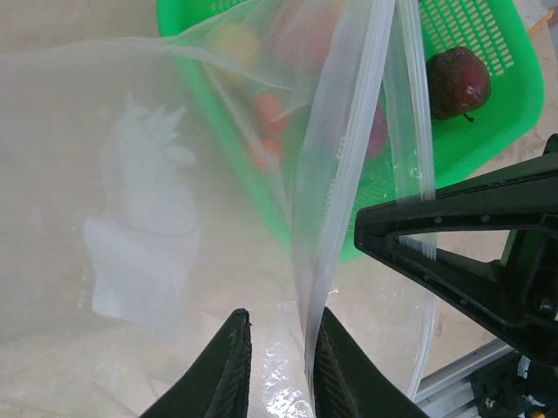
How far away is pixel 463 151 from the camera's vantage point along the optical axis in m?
0.350

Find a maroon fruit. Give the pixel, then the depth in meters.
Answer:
[458, 80], 0.377 meters

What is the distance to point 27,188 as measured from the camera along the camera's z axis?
0.278 metres

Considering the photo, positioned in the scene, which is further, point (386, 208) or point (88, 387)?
point (88, 387)

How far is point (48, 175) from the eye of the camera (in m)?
0.285

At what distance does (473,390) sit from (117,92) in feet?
1.727

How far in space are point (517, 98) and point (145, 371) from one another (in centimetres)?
48.0

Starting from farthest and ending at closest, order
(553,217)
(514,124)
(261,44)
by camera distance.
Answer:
(514,124) > (261,44) > (553,217)

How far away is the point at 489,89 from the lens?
39.0cm

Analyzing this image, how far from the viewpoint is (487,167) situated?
470 mm

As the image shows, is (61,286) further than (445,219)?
Yes

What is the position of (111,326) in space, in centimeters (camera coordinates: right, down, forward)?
(-14.1, 10.2, 28.9)

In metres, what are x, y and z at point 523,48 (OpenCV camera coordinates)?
(0.278, -0.178, 0.377)

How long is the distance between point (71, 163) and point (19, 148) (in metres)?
0.039

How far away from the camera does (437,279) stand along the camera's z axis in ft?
0.443

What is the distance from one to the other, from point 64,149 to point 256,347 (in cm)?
25.1

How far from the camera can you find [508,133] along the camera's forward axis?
1.153ft

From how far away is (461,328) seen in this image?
0.423 meters
